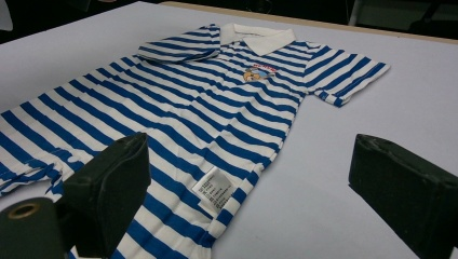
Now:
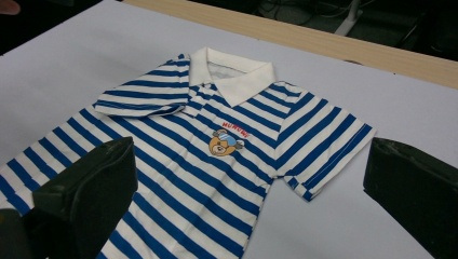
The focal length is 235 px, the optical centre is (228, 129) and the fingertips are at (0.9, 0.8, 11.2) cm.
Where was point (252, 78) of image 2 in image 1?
[276, 37]
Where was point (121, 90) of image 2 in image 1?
[160, 42]
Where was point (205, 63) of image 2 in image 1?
[233, 31]
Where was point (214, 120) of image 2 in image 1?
[245, 63]
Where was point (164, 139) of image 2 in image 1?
[201, 74]
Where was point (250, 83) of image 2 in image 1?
[274, 40]
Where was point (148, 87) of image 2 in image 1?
[184, 42]
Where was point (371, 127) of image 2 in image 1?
[385, 63]
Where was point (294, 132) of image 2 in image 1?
[318, 68]
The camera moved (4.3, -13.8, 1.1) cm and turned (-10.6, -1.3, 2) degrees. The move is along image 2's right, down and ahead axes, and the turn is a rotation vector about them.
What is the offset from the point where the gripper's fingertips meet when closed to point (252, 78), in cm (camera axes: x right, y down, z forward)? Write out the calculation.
Same point in image 1: (276, 37)
Lens distortion: small
With the camera's turn undone = (276, 37) rotated by (10.6, 1.3, -2) degrees = (282, -20)
Disparity in y = -20 − 78 = -98 px
Pixels from centre = -20 − 129 = -149 px
Depth = (focal length × move down − pixels from centre × move ahead) ÷ disparity = (235 × (-13.8) − (-149) × 1.1) ÷ (-98) = (-3243 − (-163.9)) ÷ (-98) = -3079.1 ÷ (-98) = 31.4 cm
Right of the camera = (x − centre x) × depth ÷ focal length = (252 − 228) × 31.4 ÷ 235 = 3.2 cm
Down from the camera = (y − centre y) × depth ÷ focal length = (78 − 129) × 31.4 ÷ 235 = -6.8 cm
Offset = (right, down, depth) − fingertips = (3.2, -6.8, 31.4) − (0.9, 0.8, 11.2) = (2.3, -7.6, 20.2) cm
If I closed now, would that point be between the fingertips? no
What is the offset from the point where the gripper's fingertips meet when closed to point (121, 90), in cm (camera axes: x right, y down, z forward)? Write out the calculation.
Same point in image 1: (160, 42)
Lens distortion: small
With the camera's turn undone = (160, 42) rotated by (10.6, 1.3, -2) degrees = (156, -8)
Disparity in y = -8 − 90 = -98 px
Pixels from centre = -8 − 129 = -137 px
Depth = (focal length × move down − pixels from centre × move ahead) ÷ disparity = (235 × (-13.8) − (-137) × 1.1) ÷ (-98) = (-3243 − (-150.7)) ÷ (-98) = -3092.3 ÷ (-98) = 31.6 cm
Right of the camera ≈ -14.4 cm
Down from the camera ≈ -5.4 cm
Offset = (right, down, depth) − fingertips = (-14.4, -5.4, 31.6) − (0.9, 0.8, 11.2) = (-15.3, -6.2, 20.4) cm
If I closed now, would that point be between the fingertips? no
